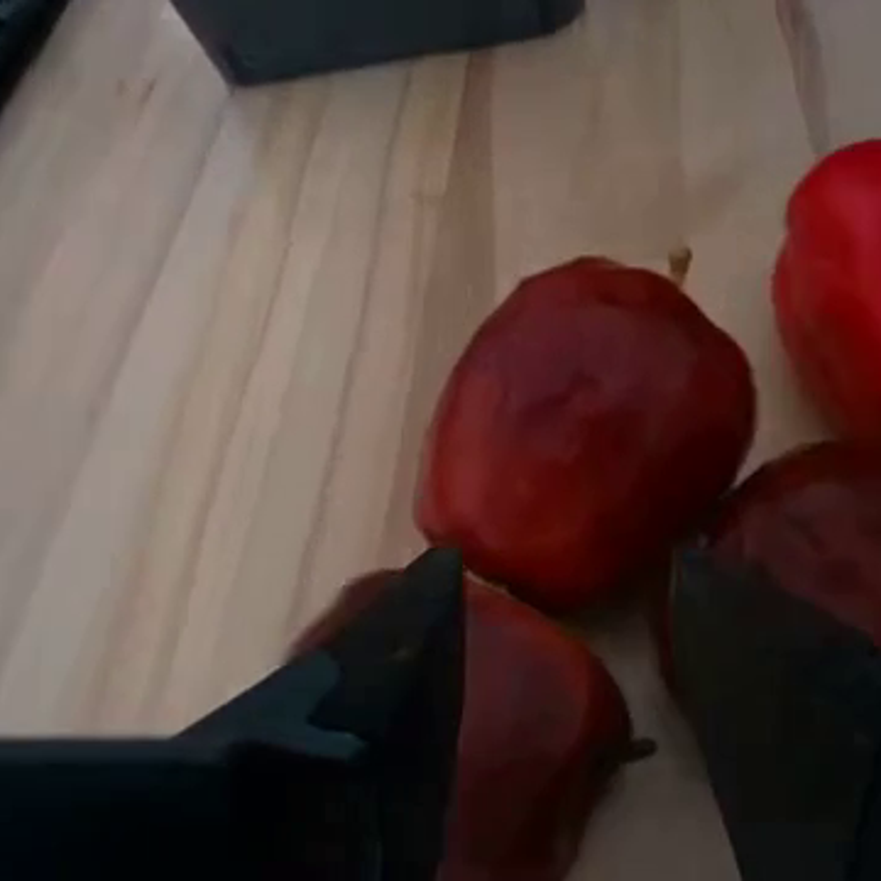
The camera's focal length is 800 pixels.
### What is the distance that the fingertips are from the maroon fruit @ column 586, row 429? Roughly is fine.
Approx. 61 millimetres.

